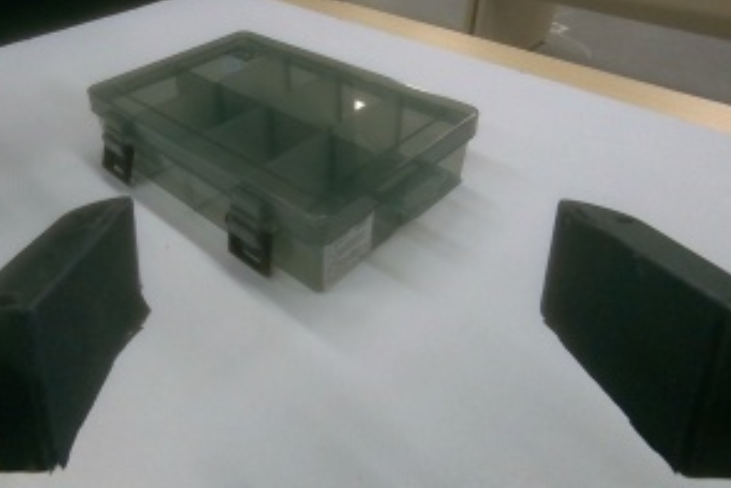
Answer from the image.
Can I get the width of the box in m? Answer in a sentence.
For the box, the width is 0.209 m.
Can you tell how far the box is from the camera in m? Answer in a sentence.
The box lies at roughly 0.276 m from the camera.
